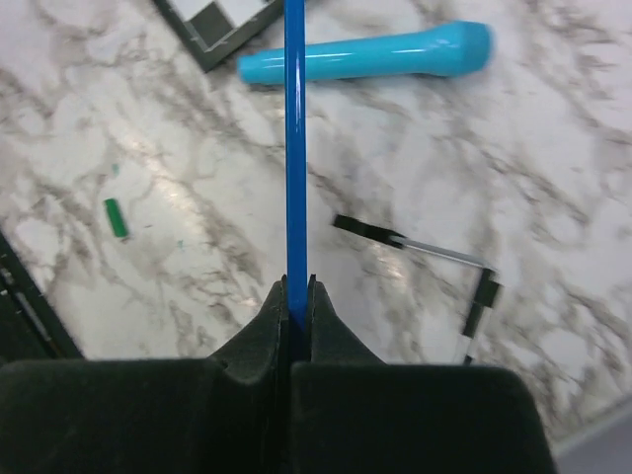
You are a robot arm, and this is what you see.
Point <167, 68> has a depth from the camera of 16in.
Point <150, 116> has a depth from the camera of 16in.
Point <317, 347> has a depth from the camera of 3in.
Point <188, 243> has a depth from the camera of 16in.
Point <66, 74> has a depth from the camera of 16in.
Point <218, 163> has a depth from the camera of 16in.
